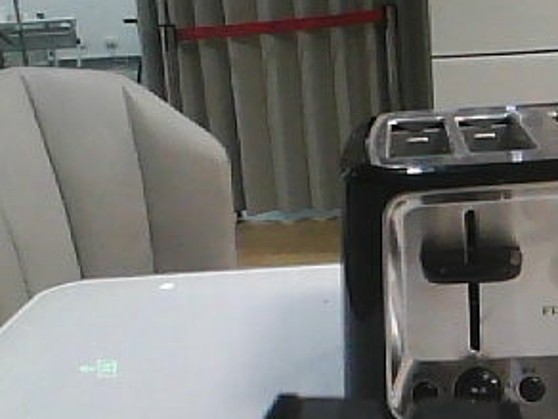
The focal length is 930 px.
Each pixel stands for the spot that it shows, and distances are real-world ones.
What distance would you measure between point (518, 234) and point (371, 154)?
108 mm

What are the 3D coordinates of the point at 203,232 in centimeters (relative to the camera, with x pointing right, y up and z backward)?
(-13.0, -4.1, -166.5)

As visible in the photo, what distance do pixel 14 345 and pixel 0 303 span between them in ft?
2.338

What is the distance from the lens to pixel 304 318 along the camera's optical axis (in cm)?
79.4

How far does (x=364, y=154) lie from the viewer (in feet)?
1.827

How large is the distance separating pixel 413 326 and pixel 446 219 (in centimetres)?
6.4

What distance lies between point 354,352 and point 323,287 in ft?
1.141

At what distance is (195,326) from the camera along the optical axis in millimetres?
801

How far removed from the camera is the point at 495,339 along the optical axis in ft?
1.655

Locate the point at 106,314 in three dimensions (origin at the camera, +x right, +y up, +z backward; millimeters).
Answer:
(-152, -94, -858)

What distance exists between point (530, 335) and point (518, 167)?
0.309 feet

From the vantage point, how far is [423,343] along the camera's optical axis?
1.676ft

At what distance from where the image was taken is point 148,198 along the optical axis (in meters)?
1.670

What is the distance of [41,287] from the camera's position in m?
1.575

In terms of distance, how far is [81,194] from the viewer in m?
1.618

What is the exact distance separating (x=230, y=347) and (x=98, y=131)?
3.095ft

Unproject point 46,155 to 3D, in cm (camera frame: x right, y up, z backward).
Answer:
(-37.0, 8.5, -158.8)

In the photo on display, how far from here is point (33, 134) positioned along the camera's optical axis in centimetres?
156.8
